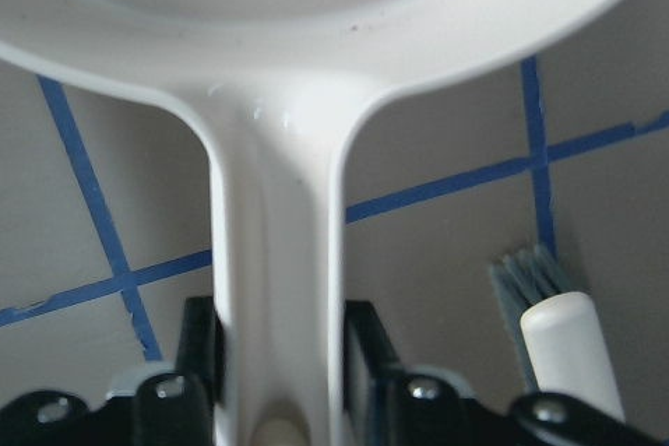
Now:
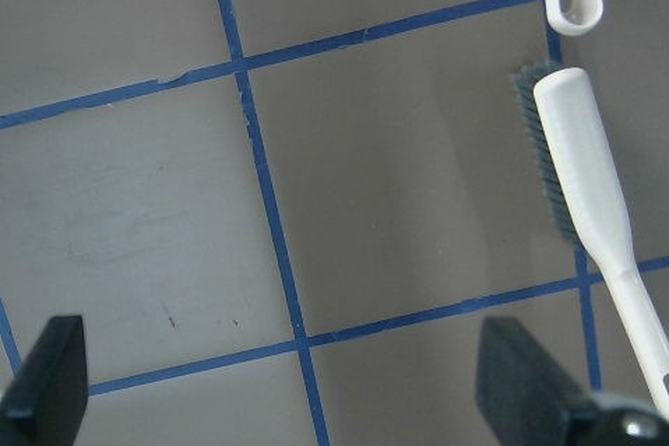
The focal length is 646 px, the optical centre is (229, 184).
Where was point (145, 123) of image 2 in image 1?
[2, 361]
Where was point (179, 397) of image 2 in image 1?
out of view
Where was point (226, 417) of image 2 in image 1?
out of view
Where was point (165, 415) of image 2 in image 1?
out of view
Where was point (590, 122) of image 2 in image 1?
[598, 364]
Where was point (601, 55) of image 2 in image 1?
[611, 232]
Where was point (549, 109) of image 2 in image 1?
[545, 348]
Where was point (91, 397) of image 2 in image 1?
out of view
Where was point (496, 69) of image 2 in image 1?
[473, 260]
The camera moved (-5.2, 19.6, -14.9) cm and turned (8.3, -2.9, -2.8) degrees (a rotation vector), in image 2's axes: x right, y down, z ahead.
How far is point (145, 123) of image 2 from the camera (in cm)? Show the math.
Match in image 1: (2, 361)
Lens distortion: small
Corrected for the turn = (2, 361) rotated by (-8.3, 2.9, 2.8) degrees = (17, 451)
Shift in y = 451 - 123 = 328 px
Pixels from centre = 451 - 184 = 267 px
Depth = (focal length · move down - pixels from centre · move ahead) / shift = (646 · 19.6 - 267 · (-14.9)) / 328 = (12661.6 - (-3978.3)) / 328 = 16639.9 / 328 = 50.7 cm
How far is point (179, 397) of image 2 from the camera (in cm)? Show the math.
Match in image 1: out of view, so can't triangulate
Depth by eye ≈ 53.5 cm
